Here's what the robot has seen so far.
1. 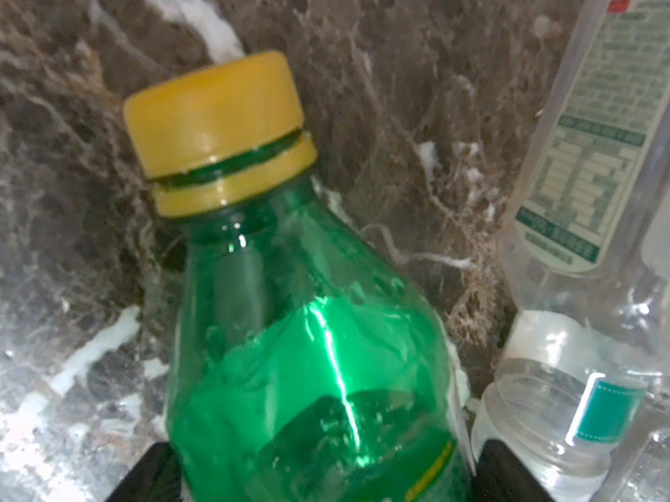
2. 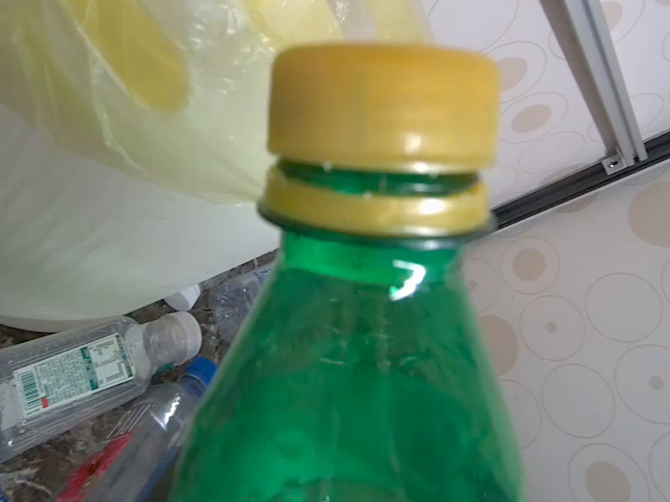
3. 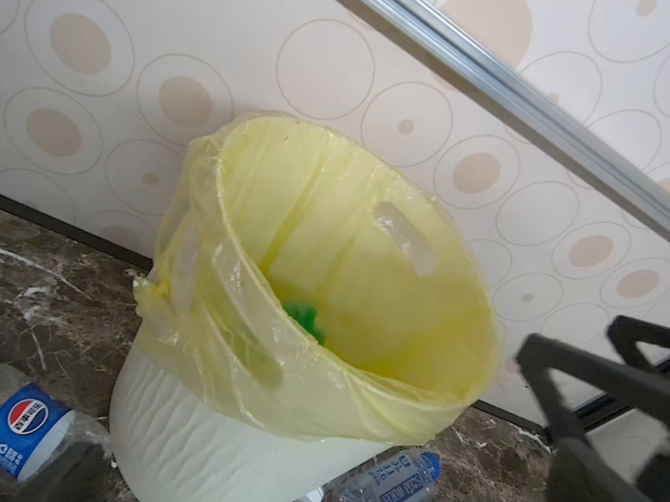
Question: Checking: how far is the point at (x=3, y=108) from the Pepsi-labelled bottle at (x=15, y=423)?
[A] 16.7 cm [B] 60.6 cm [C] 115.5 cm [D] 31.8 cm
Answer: D

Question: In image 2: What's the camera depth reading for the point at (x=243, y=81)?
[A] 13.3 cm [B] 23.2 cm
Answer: A

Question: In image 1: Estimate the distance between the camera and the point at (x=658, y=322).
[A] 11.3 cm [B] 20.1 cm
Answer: A

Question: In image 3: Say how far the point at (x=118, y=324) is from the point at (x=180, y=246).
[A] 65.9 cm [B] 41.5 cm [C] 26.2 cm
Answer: C

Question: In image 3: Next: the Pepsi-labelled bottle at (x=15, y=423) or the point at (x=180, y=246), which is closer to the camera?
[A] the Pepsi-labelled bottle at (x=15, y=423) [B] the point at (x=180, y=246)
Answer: B

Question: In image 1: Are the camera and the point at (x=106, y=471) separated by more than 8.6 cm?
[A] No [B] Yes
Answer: B

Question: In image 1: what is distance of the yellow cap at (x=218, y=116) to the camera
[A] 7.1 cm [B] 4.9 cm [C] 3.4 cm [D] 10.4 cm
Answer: A

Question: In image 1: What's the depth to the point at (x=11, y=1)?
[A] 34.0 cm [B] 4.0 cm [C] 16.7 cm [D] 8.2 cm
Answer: D

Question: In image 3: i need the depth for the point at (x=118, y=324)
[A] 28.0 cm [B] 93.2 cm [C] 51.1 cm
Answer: C

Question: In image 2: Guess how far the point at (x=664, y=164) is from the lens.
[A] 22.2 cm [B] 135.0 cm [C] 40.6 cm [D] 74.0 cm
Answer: D

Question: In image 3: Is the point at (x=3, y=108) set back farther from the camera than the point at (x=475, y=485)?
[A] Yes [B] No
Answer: B

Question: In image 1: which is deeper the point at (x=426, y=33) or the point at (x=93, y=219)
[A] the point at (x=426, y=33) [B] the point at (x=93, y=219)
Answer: A

